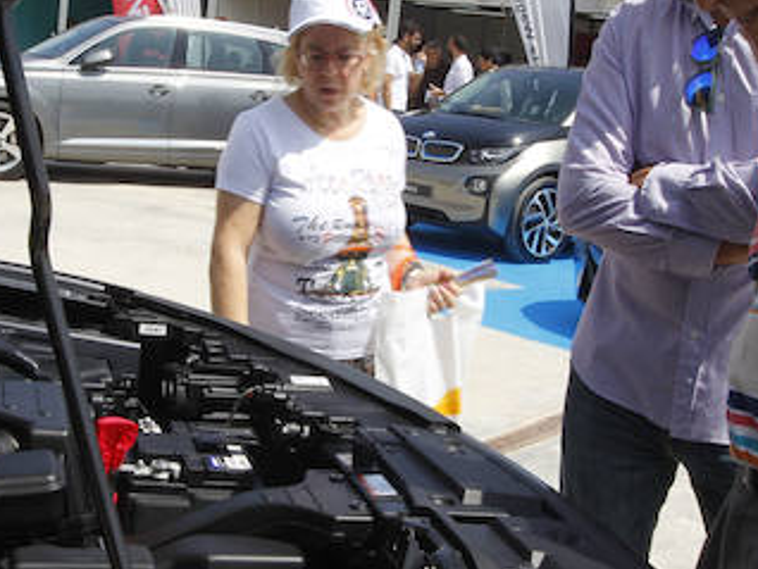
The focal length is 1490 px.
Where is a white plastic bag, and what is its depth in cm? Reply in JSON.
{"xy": [425, 346], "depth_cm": 293.8}
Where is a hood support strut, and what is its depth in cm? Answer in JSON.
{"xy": [113, 536], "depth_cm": 106.3}
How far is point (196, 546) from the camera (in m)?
1.756
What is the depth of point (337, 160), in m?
2.705
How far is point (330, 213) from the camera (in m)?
2.696
